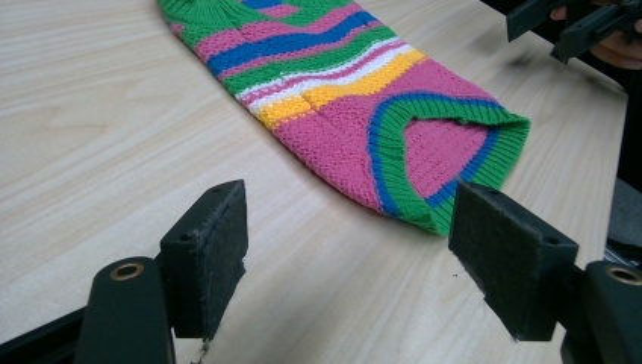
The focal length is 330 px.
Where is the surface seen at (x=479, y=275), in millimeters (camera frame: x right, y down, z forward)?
(42, 25, 87)

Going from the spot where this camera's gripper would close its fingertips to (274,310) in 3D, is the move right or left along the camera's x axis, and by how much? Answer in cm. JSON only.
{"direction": "left", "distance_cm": 2.8}

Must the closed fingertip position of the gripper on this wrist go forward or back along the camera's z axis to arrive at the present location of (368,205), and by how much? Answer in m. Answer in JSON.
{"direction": "forward", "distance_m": 0.047}

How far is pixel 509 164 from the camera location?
0.212m

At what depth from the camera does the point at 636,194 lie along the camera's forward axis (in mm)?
1348

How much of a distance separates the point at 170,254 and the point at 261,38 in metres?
0.181

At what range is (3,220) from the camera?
0.395 ft

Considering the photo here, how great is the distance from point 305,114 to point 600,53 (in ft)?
1.054

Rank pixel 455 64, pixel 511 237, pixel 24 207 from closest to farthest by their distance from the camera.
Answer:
pixel 511 237
pixel 24 207
pixel 455 64

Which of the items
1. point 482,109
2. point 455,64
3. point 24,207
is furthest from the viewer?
point 455,64

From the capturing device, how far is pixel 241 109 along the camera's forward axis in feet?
0.612

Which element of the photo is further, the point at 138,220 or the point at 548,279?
the point at 138,220

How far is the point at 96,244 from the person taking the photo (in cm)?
12.4

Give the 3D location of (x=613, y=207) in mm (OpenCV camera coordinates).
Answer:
(1134, 96, 1263)

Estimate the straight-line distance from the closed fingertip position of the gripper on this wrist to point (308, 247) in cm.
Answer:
4.3

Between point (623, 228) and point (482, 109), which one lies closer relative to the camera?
point (482, 109)

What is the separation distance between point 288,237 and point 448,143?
127mm

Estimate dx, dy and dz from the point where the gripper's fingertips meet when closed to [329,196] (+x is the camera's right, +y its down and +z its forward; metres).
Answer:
(-0.005, 0.000, 0.054)

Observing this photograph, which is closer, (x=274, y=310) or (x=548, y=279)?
(x=548, y=279)

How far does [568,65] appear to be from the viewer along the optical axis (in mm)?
362

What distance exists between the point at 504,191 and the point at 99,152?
225 mm

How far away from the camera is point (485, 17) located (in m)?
0.383

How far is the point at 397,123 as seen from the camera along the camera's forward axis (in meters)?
0.204

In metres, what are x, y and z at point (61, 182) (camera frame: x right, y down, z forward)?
(-0.107, 0.000, 0.134)

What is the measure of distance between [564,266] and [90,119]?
0.622 ft

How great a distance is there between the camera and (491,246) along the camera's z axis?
82mm

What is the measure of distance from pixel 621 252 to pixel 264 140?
143.7 cm
